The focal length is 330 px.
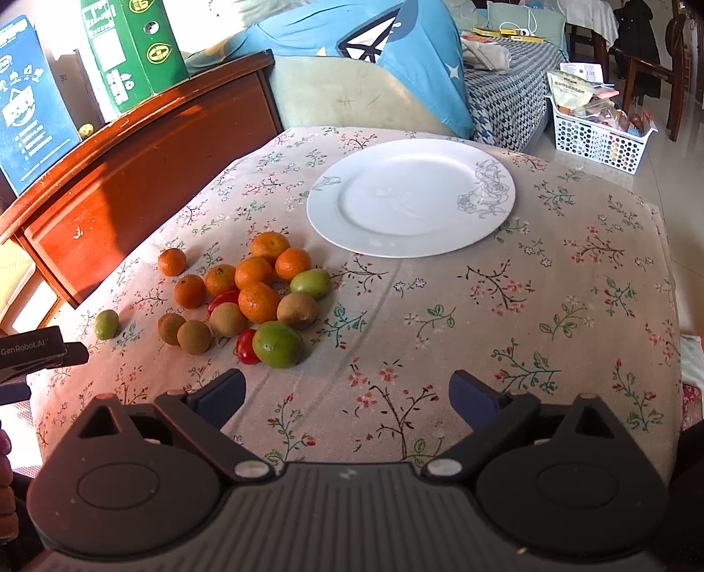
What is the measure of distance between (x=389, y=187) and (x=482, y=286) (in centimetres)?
15.3

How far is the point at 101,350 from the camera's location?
26.5 centimetres

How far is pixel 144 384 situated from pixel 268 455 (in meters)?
0.133

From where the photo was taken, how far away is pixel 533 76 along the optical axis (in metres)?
0.683

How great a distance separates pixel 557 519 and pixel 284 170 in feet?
1.443

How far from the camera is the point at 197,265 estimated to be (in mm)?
321

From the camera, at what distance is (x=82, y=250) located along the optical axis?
32.6 centimetres

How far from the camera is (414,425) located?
0.546 feet

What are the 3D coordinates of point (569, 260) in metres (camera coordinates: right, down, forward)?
(0.179, -0.029, 0.220)

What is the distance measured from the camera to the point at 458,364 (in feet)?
0.618

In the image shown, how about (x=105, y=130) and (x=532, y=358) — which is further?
(x=105, y=130)

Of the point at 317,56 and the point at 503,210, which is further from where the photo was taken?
the point at 317,56

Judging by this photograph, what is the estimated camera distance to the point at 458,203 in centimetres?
28.1

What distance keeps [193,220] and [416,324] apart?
32.8cm

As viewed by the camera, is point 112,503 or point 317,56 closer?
point 112,503

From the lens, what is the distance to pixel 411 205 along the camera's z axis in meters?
0.296

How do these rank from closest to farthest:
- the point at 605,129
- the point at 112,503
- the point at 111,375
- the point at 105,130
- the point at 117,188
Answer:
the point at 112,503 → the point at 111,375 → the point at 105,130 → the point at 117,188 → the point at 605,129

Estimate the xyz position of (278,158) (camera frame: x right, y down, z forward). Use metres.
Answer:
(-0.101, -0.201, 0.443)

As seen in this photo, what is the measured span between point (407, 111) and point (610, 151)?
97.4 cm

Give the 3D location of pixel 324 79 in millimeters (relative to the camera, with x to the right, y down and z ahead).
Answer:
(-35, -325, 415)

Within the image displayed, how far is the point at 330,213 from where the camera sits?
11.92 inches

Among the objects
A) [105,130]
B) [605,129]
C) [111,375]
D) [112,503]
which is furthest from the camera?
[605,129]

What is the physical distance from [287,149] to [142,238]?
252mm
